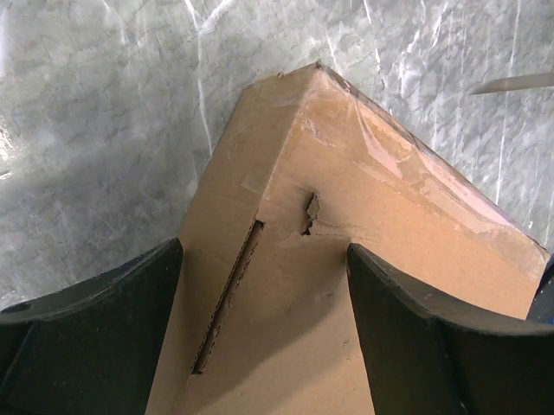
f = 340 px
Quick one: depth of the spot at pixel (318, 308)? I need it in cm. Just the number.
14.5

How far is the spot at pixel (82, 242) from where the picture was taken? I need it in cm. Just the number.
15.1

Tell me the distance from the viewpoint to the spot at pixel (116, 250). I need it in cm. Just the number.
15.9

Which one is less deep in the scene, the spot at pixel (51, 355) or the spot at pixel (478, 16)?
spot at pixel (51, 355)

